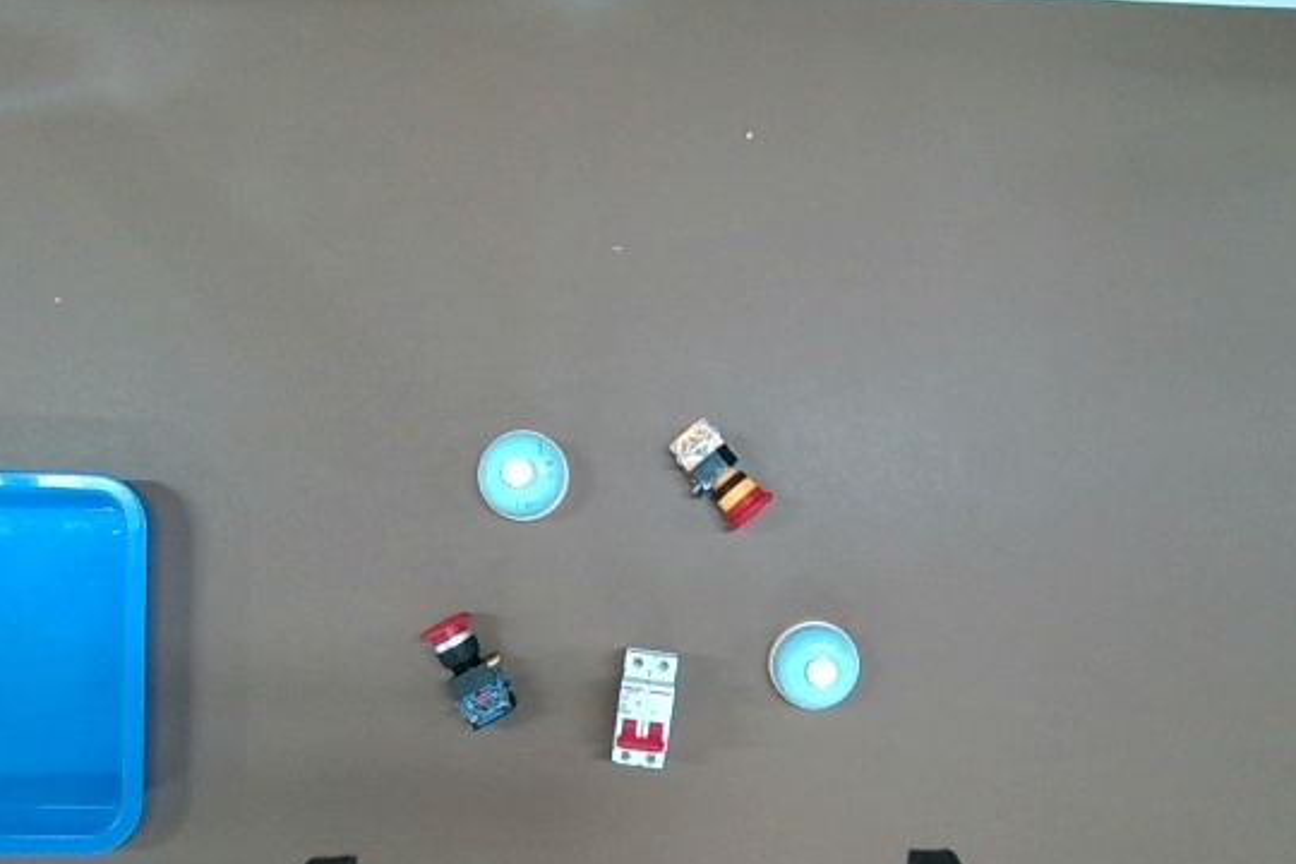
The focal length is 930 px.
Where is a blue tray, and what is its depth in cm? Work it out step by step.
Location: (30, 553)
Opposite edges: (33, 473), (33, 853)
Apparent size = 853 - 473 = 380 px
Physical size ≈ 26.0 cm
Depth = focal length × physical size / apparent size = 930 × 26.0 / 380 = 63.6 cm
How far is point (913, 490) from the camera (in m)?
0.682
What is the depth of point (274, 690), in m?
0.668
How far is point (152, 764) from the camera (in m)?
0.665
